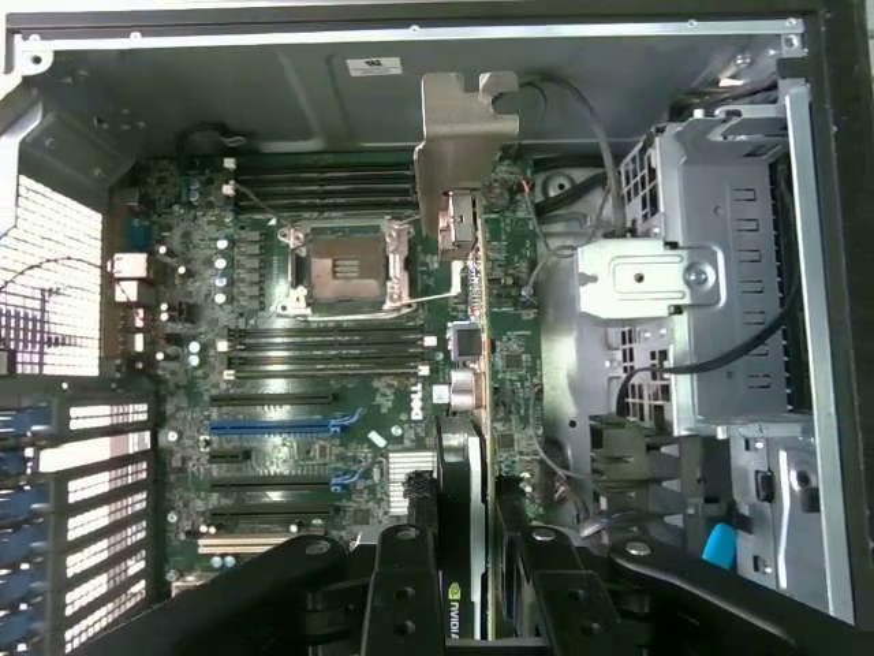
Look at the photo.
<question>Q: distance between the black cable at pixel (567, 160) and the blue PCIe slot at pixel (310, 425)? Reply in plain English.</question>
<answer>They're about 28.5cm apart.</answer>
